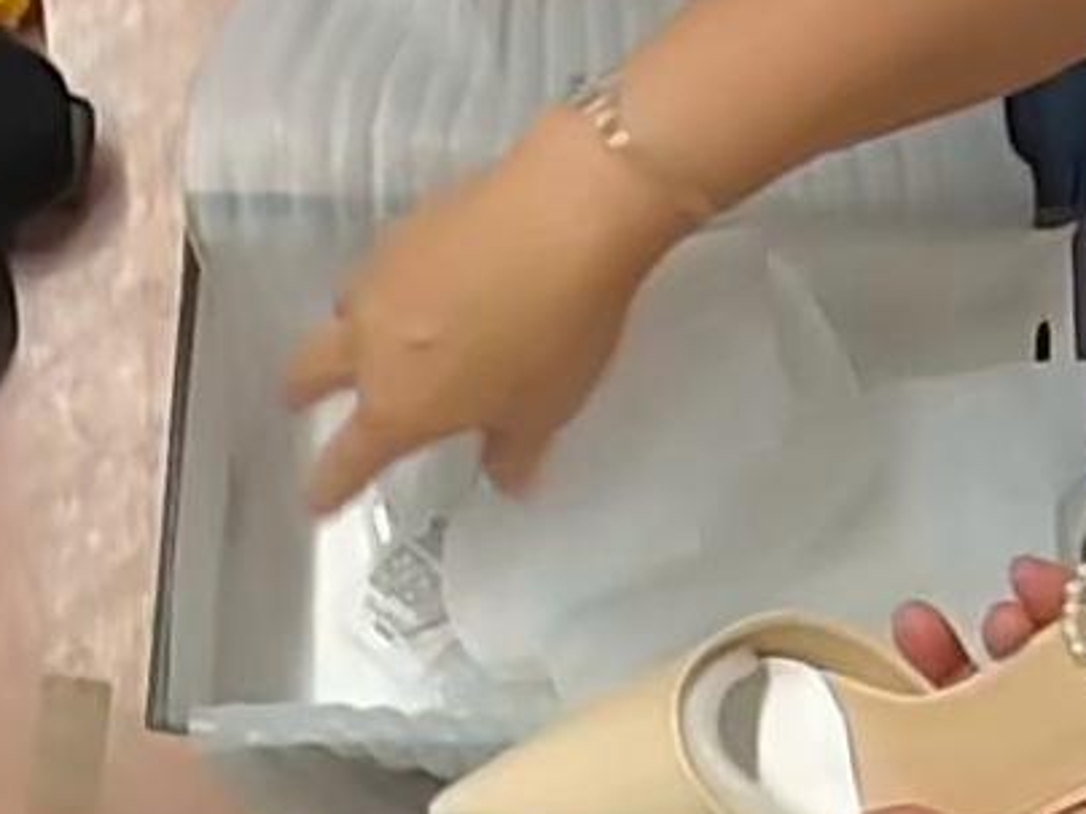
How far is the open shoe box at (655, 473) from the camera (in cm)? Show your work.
Edge pixels: (167, 520), (1085, 473)
Real size ≈ 30.5 cm
Size in pixels = sqrt((1085 - 167)^2 + (520 - 473)^2) = 919 px
Focal length ≈ 1720 px
Distance = focal length * real size / size in pixels = 1720 * 30.5 / 919 = 57.1 cm
